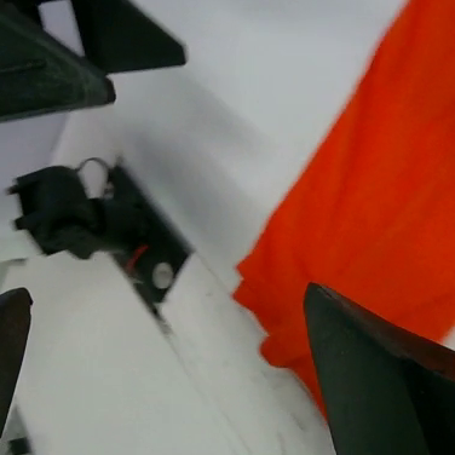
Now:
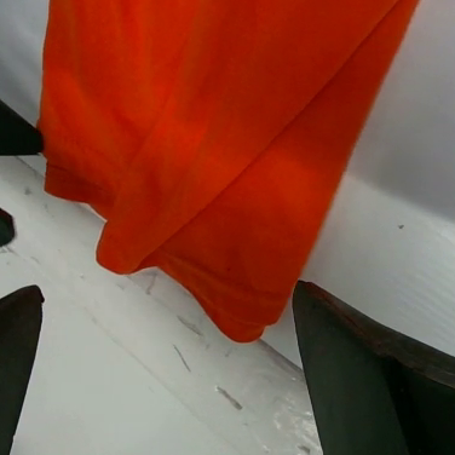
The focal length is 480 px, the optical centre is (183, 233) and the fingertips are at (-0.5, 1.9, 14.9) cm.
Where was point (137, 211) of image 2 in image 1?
[300, 329]
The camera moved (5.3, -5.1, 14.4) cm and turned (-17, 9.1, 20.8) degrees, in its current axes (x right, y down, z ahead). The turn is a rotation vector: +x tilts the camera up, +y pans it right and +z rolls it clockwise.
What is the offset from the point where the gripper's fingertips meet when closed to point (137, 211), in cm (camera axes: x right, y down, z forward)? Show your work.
Same point in image 1: (300, 329)
Lens distortion: small
With the camera's turn undone = (300, 329) rotated by (17, -9.1, -20.8) degrees = (223, 155)
Disparity in x = 223 - 137 = 86 px
Pixels from centre = 223 - 183 = 40 px
Depth = (focal length · move right - pixels from centre · move ahead) / disparity = (480 · 5.3 - 40 · 14.4) / 86 = (2544 - 576) / 86 = 1968 / 86 = 22.9 cm
Right of the camera = (x - centre x) · depth / focal length = (137 - 183) · 22.9 / 480 = -2.2 cm
Down from the camera = (y - centre y) · depth / focal length = (211 - 233) · 22.9 / 480 = -1.0 cm
Offset = (right, down, depth) - fingertips = (-2.2, -1.0, 22.9) - (-0.5, 1.9, 14.9) = (-1.7, -2.9, 8.0) cm
Between the fingers? no
